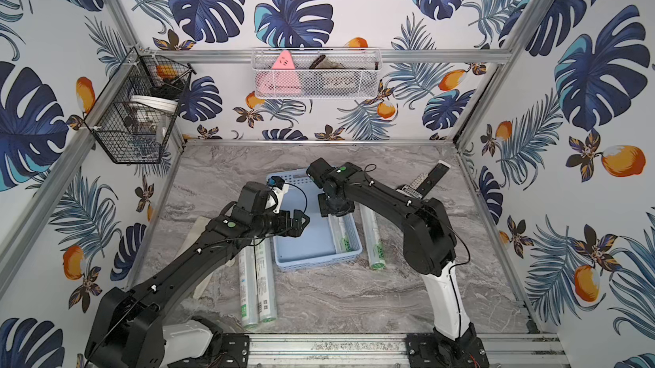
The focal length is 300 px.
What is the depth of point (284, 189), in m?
0.756
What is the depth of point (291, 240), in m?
0.940
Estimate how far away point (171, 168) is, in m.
1.210
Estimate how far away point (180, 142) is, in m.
1.229
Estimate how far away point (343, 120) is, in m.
1.205
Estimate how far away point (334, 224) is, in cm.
94.9
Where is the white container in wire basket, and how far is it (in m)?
(159, 116), 0.818 m
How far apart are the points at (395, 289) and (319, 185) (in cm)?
38.8
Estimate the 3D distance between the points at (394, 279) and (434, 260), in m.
0.359
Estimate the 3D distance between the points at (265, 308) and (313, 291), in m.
0.148
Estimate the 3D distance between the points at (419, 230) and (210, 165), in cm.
87.1
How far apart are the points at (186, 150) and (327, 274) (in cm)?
77.5
